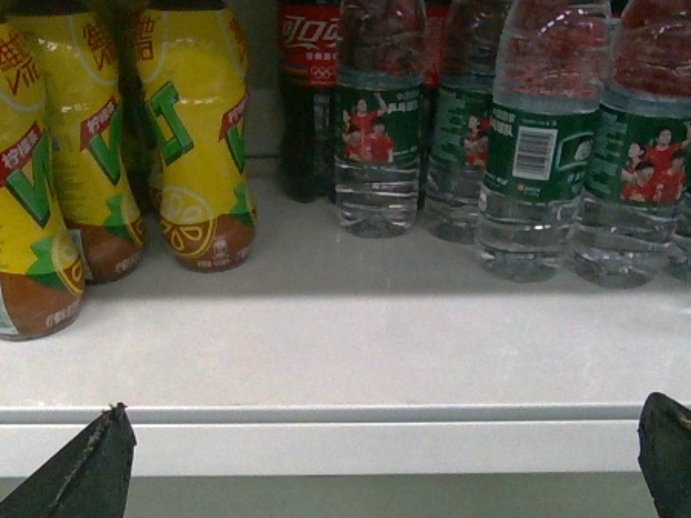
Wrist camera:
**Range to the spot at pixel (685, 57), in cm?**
Approx. 35.1 centimeters

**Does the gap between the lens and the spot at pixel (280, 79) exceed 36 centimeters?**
Yes

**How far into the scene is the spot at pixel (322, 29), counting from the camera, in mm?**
Approx. 465 millimeters

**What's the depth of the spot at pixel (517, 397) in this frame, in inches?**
Approx. 12.6 inches

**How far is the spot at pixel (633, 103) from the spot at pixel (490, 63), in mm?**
Approx. 95 millimeters

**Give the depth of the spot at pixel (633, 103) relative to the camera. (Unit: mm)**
Approx. 368 millimeters

